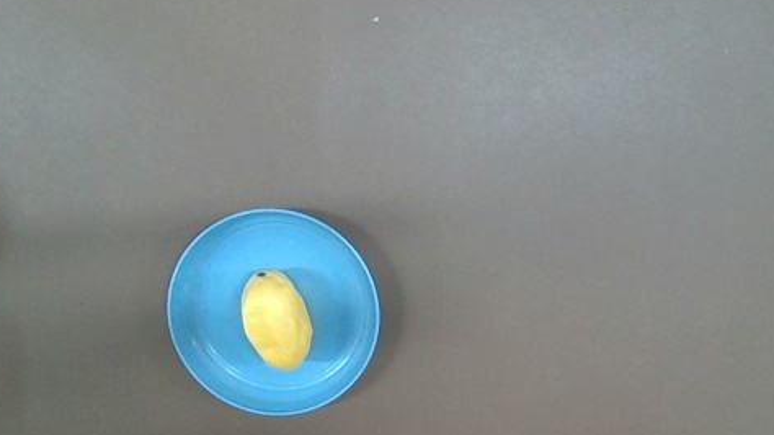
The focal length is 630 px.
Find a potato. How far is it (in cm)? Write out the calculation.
Pixel: (276, 318)
Edge pixels: (253, 275), (298, 365)
Span in pixels = sqrt((298 - 253)^2 + (365 - 275)^2) = 101 px
Real span: about 8.7 cm
Distance = focal length * real span / span in pixels = 630 * 8.7 / 101 = 54.3 cm
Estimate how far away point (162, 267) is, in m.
0.599
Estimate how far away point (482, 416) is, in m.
0.613
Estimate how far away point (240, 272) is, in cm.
59.2
